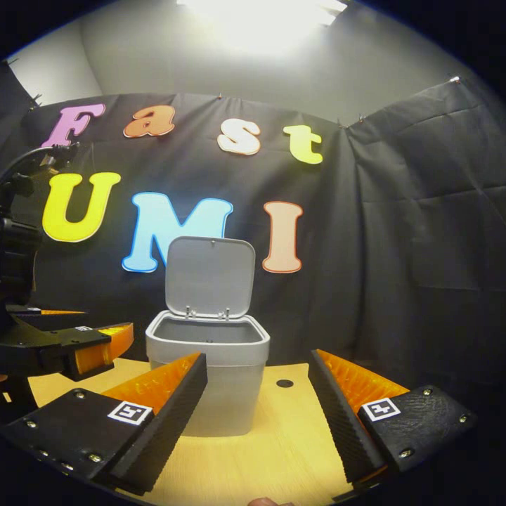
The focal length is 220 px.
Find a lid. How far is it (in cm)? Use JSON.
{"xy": [209, 275], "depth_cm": 50.2}
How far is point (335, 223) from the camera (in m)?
0.903
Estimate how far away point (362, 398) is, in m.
0.077
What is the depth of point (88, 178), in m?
0.606
